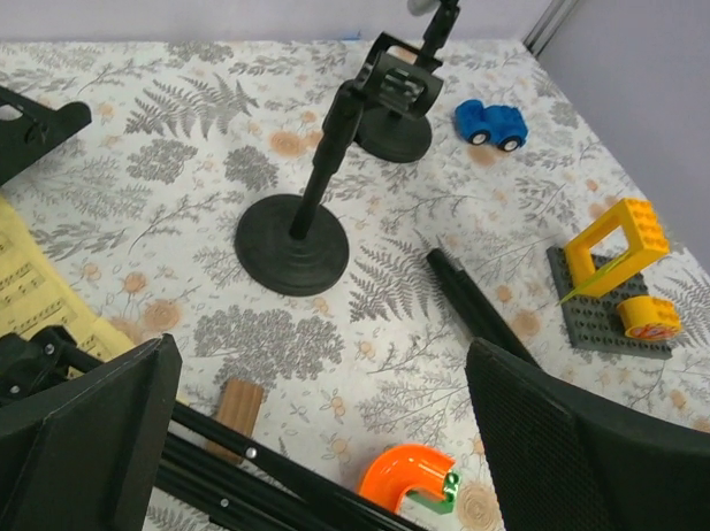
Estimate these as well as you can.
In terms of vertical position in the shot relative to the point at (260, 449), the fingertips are further up.
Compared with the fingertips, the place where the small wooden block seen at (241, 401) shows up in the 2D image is lower.
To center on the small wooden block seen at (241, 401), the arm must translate left.
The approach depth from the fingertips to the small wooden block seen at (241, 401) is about 93 millimeters.
